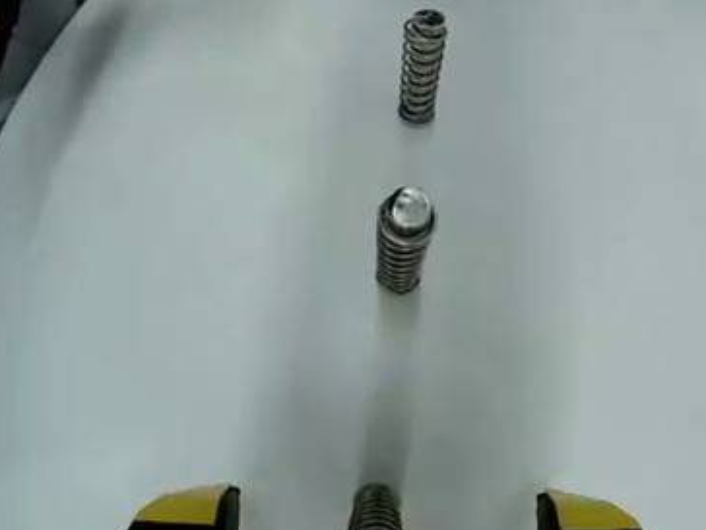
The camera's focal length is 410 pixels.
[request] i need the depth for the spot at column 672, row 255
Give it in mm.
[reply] 157 mm.
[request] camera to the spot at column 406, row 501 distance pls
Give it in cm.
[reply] 13.0 cm.
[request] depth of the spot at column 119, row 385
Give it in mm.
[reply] 149 mm.
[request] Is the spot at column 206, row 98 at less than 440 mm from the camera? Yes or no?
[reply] Yes.
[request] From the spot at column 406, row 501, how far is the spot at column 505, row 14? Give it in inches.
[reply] 10.6 in.
